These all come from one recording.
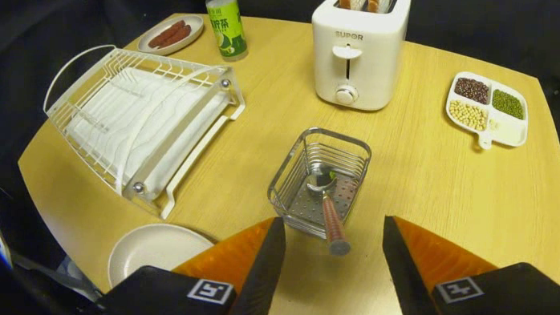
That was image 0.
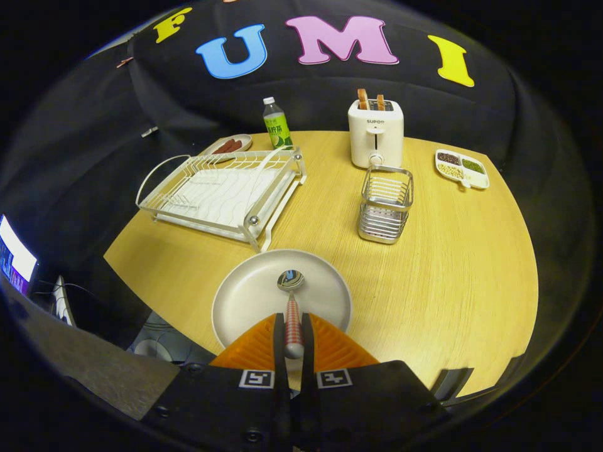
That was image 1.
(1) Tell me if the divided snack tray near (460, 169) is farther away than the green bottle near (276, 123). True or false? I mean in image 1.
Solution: False
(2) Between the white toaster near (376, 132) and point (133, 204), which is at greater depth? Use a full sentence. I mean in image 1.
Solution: Looking at the white toaster near (376, 132) and point (133, 204), the one further back is point (133, 204).
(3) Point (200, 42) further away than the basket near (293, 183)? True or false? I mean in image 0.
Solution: True
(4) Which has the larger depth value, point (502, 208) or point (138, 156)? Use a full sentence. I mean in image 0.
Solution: Of point (502, 208) and point (138, 156), the one with the larger depth is point (138, 156).
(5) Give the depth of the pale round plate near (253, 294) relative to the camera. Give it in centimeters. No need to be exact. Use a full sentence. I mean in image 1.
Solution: The z-distance from the camera to the pale round plate near (253, 294) is 28 cm.
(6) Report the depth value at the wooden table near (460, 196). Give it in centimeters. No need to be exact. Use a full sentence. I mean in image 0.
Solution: The distance from the camera to the wooden table near (460, 196) comes out to 27 cm.
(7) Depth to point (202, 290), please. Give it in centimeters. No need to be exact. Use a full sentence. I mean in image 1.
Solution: Point (202, 290) has a depth from the camera of 31 cm.
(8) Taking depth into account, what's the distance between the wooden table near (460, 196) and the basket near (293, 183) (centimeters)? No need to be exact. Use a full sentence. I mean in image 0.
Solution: As the crow flies, the wooden table near (460, 196) to the basket near (293, 183) is 21 cm.
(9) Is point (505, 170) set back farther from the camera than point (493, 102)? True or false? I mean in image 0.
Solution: False
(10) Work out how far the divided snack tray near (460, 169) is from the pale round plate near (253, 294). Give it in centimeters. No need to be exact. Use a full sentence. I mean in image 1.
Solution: Measured in 3D, the distance from the divided snack tray near (460, 169) to the pale round plate near (253, 294) is 55 cm.
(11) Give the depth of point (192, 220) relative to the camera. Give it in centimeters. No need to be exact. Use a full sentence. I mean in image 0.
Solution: The distance from the camera to point (192, 220) comes out to 32 cm.
